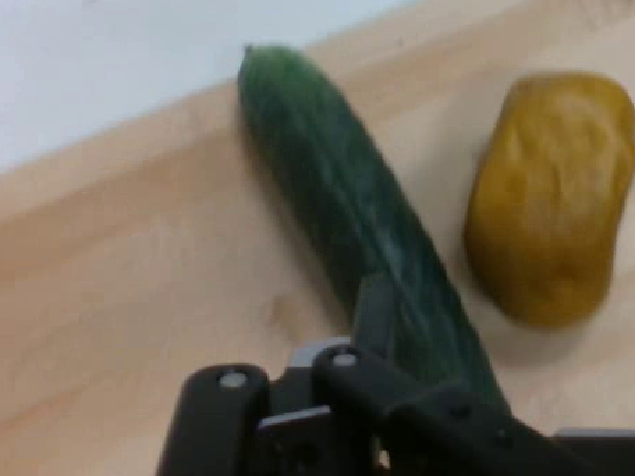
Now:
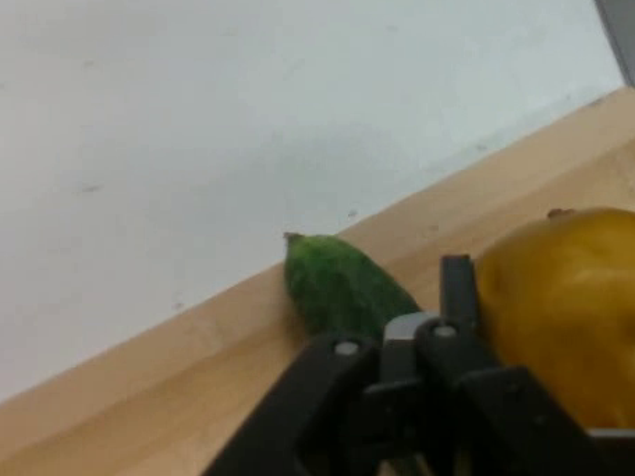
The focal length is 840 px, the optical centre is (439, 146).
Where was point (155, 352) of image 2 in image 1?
[136, 137]
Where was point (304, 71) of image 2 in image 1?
out of view
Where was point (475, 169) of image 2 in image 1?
out of view
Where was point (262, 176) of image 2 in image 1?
out of view
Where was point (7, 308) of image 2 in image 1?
[6, 95]
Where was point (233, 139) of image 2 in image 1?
out of view
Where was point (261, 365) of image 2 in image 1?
[231, 153]
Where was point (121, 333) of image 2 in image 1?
[108, 122]
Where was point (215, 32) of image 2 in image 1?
out of view
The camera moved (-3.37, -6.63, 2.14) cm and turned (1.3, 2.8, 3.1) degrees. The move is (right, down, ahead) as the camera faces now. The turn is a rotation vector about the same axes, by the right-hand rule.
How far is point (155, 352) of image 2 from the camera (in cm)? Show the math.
Match in image 1: (136, 137)
Lens distortion: small
Corrected for the turn = (136, 137) rotated by (-1.3, -2.8, -3.1) degrees = (89, 174)
Shift in y = 174 - 352 = -178 px
Pixels from centre = 174 - 146 = 28 px
Depth = (focal length * move down - pixels from centre * move ahead) / shift = (840 * (-6.63) - 28 * 2.14) / (-178) = (-5569.2 - 59.92) / (-178) = -5629.12 / (-178) = 31.6 cm
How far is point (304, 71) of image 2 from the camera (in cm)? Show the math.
Match in image 1: out of view, so can't triangulate
Depth ≈ 36.8 cm
